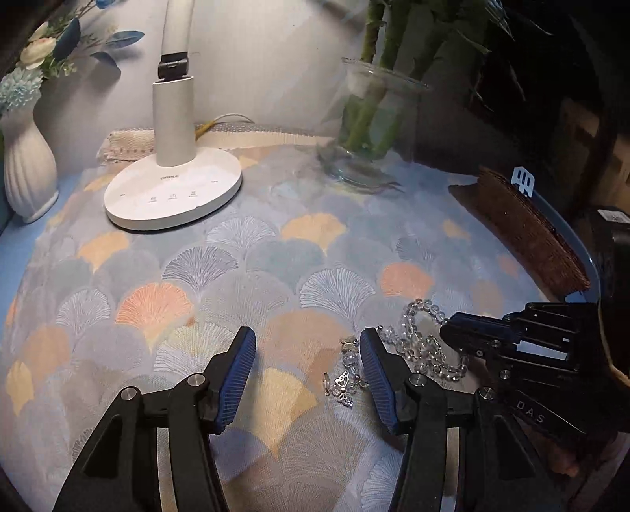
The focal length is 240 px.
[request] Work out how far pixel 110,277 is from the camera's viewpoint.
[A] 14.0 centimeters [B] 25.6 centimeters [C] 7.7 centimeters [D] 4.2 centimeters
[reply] [A] 14.0 centimeters
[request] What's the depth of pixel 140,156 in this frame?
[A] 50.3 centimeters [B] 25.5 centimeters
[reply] [B] 25.5 centimeters
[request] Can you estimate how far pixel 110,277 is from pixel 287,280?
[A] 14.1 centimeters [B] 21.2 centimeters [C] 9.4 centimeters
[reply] [A] 14.1 centimeters
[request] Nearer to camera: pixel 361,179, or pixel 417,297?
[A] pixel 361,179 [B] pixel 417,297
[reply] [B] pixel 417,297
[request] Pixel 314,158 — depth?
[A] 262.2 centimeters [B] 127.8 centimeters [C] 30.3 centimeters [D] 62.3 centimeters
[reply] [C] 30.3 centimeters
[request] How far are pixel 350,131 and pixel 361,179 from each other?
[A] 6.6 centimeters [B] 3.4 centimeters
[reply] [A] 6.6 centimeters
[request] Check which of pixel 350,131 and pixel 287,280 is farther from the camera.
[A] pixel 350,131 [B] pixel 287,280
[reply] [A] pixel 350,131
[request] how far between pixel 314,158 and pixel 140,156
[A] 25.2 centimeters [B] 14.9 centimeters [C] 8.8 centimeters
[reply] [A] 25.2 centimeters
